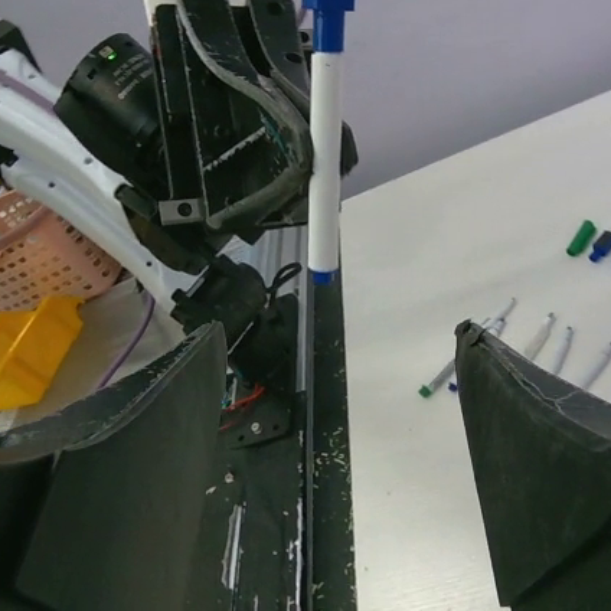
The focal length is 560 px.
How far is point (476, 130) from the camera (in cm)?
79.3
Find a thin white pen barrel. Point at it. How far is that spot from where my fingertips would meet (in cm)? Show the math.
Where the fingertips would meet: at (340, 330), depth ~ 14.9 cm
Thin white pen barrel: at (326, 64), depth ~ 15.6 cm
Ahead = object depth - fingertip depth = 15.6 - 14.9 = 0.7 cm
Right of the fingertips ~ -0.4 cm
Down from the fingertips ~ -7.3 cm
Distance = sqrt(ahead**2 + right**2 + down**2) = sqrt(0.7**2 + (-0.4)**2 + (-7.3)**2) = 7.3 cm
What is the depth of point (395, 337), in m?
0.579
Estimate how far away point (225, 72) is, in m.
0.208
